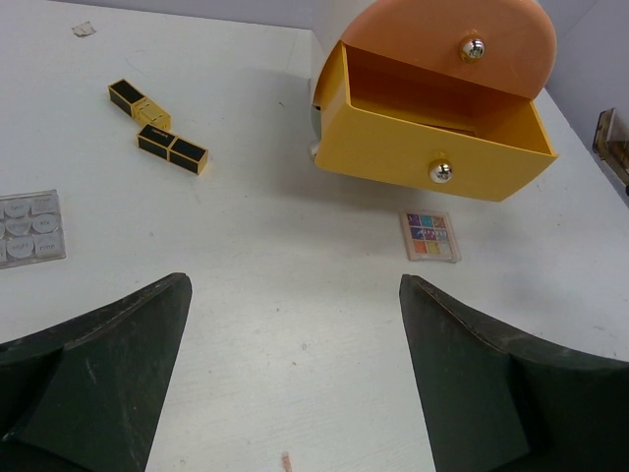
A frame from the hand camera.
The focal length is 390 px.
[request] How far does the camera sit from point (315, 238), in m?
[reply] 0.447 m
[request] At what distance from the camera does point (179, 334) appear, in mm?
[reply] 140 mm
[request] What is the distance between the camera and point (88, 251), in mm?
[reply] 364 mm
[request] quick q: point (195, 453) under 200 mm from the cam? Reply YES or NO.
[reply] NO
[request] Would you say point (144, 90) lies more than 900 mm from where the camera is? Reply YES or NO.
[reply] NO
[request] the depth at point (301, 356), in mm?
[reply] 379 mm
